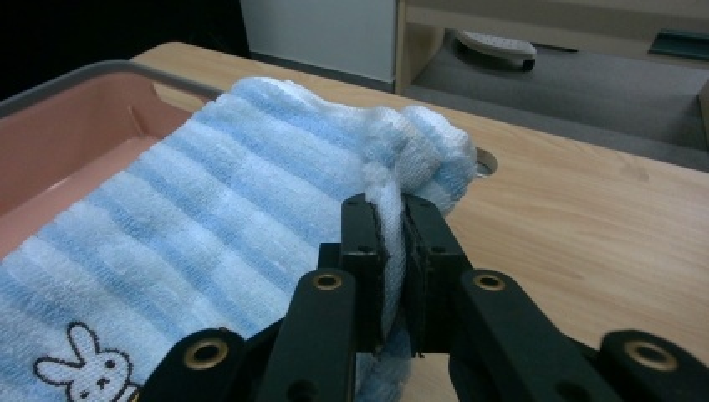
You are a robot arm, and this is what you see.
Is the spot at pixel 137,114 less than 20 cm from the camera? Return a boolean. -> False
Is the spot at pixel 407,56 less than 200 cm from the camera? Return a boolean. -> True
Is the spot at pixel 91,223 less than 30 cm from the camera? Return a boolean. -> True
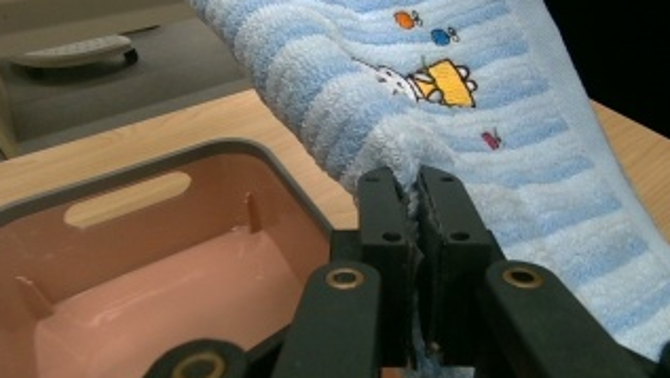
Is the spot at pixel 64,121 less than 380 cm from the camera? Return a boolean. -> True
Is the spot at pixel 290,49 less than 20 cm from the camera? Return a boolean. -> True
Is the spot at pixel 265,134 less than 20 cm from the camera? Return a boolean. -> False
